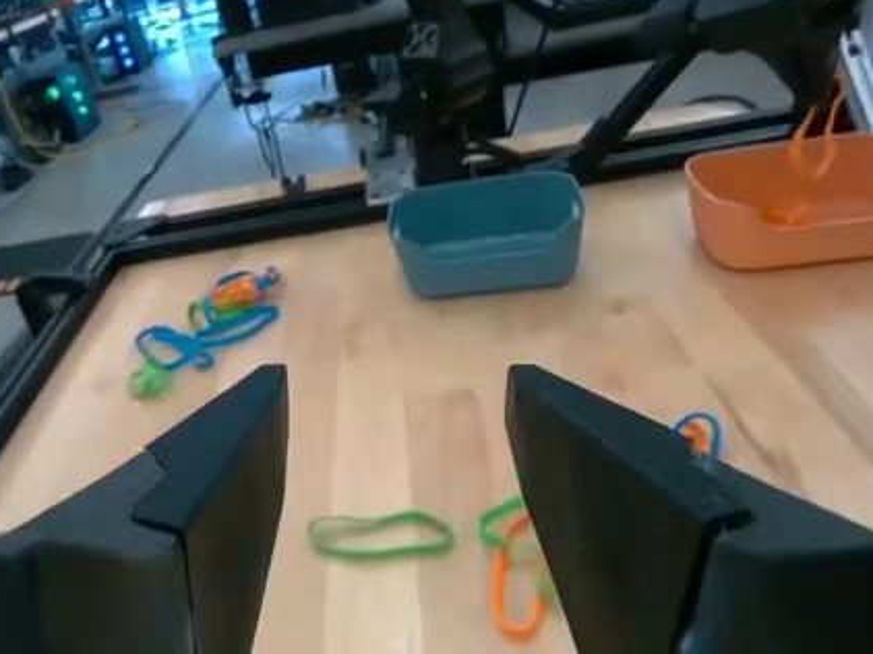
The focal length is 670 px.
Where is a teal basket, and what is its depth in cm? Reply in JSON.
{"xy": [487, 232], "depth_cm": 59.8}
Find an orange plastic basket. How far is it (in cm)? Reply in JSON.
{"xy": [814, 230], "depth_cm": 46.2}
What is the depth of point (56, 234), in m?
3.250
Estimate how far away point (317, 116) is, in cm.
359.6
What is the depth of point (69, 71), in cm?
447.4
